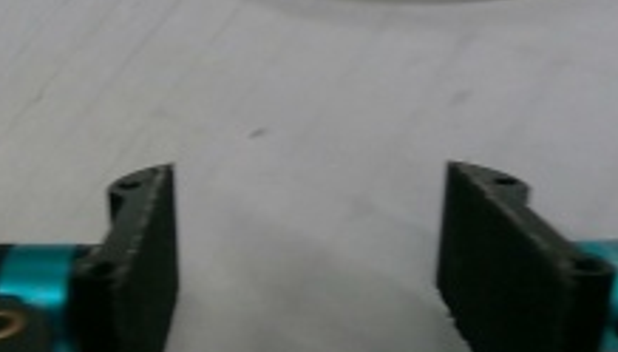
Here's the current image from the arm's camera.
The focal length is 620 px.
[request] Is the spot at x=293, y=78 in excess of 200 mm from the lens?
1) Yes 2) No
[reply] 2)
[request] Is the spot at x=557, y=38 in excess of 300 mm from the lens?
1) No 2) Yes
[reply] 1)
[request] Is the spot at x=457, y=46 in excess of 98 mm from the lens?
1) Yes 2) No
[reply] 1)
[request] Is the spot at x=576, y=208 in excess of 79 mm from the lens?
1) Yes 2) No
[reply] 1)
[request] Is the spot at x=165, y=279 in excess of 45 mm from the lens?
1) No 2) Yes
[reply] 2)
